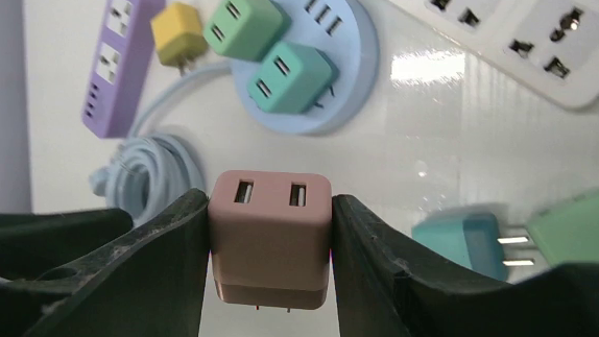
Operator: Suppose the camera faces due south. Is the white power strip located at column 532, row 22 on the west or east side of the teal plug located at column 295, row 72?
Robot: west
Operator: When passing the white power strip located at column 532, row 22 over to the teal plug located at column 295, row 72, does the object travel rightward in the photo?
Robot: no
